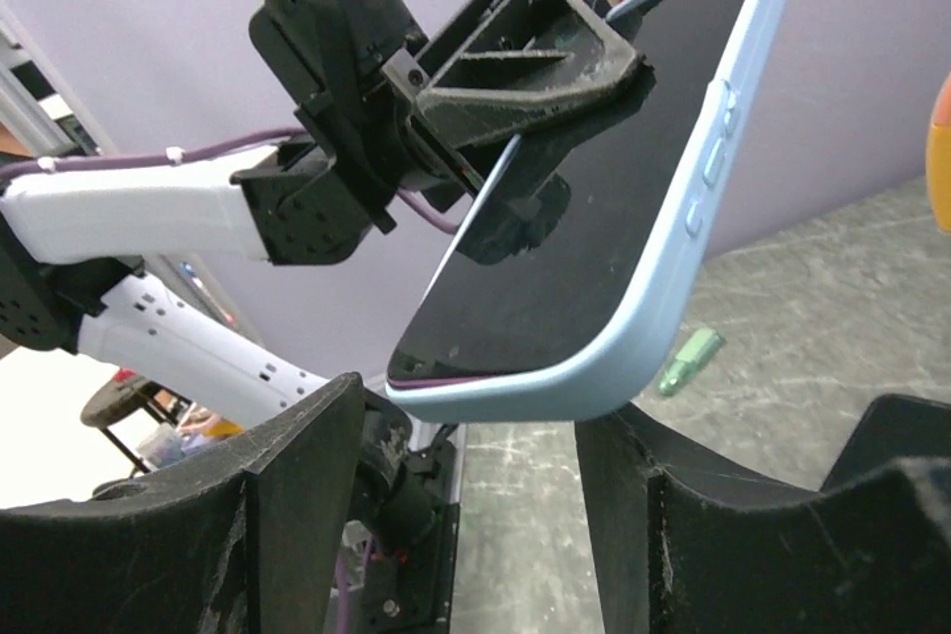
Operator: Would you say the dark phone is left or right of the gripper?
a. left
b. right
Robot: b. right
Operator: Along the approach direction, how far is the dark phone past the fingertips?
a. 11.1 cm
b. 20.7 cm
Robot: a. 11.1 cm
